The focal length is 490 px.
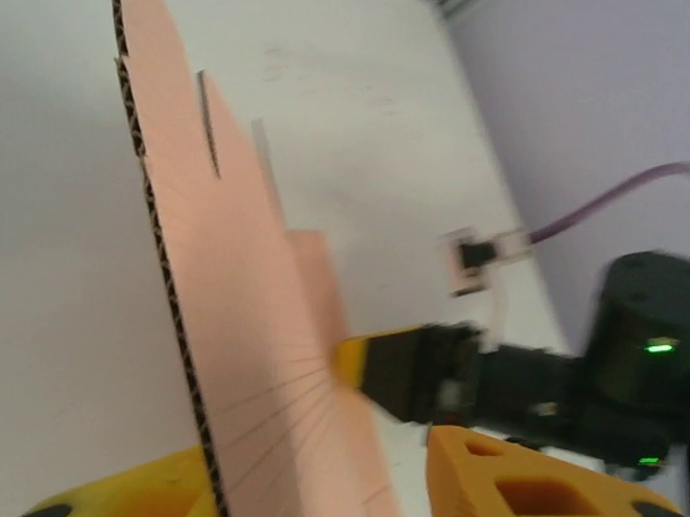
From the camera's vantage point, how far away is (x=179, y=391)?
25.7cm

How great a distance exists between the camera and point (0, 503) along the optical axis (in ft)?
0.62

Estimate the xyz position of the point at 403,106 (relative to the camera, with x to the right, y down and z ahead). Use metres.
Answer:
(0.064, -0.166, 0.538)

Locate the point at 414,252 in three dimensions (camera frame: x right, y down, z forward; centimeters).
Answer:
(6.6, -0.6, 46.8)

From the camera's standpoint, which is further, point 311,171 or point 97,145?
point 311,171

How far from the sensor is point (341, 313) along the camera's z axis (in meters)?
0.36

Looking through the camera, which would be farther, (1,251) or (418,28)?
(418,28)

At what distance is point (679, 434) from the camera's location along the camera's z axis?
23.4 centimetres

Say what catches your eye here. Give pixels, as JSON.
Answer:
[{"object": "paper box", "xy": [243, 346]}]

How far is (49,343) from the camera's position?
0.722ft

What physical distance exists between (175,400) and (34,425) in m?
0.07

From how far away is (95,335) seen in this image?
23.5cm

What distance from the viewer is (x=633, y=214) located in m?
0.63

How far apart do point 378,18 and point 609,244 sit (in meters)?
0.42

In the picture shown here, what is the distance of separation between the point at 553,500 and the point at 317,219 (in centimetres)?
32.2

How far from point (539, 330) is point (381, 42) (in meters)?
0.40

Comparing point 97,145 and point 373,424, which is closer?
point 97,145

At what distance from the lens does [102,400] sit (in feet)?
0.75
